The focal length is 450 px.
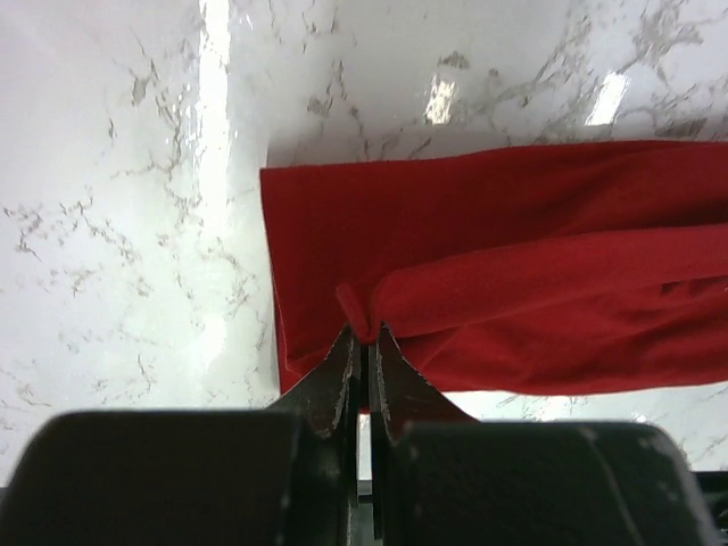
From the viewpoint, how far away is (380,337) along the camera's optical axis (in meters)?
0.12

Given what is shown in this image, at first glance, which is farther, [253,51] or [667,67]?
[667,67]

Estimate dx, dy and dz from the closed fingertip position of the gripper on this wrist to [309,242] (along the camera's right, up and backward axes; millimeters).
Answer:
(-27, 34, -62)

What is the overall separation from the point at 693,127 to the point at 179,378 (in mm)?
315

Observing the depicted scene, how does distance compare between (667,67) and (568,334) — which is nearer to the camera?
(667,67)

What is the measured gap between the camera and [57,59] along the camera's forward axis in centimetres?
17.0

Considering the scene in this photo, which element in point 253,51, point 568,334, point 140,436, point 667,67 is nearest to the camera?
point 140,436

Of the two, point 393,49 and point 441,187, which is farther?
point 441,187

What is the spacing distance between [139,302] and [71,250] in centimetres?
4.1

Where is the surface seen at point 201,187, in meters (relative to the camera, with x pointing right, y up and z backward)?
(-0.078, 0.041, -0.206)

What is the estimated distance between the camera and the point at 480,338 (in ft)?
0.86

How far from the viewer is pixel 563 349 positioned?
283mm

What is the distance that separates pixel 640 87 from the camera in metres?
0.21

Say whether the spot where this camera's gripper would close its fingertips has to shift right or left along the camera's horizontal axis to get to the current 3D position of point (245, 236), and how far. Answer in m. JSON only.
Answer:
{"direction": "left", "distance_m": 0.061}

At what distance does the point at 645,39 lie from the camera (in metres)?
0.20

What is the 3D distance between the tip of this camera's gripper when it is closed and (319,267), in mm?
73

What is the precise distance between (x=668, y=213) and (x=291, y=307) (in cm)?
19.7

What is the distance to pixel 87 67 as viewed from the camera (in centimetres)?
17.3

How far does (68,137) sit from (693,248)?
285mm

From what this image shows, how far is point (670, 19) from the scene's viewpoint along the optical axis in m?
0.19

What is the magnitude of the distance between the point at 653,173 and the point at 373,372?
0.20 metres

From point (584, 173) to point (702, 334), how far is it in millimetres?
164

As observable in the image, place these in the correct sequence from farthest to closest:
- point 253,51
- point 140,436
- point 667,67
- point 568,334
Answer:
point 568,334 > point 667,67 > point 253,51 > point 140,436

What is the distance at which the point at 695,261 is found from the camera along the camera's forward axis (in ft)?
0.69

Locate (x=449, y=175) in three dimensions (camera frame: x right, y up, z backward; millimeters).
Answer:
(37, 47, -210)

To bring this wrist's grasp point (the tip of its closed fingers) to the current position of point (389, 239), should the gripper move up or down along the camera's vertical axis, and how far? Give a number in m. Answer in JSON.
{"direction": "up", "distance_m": 0.036}

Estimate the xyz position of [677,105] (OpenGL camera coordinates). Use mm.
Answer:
(150, 83, -216)
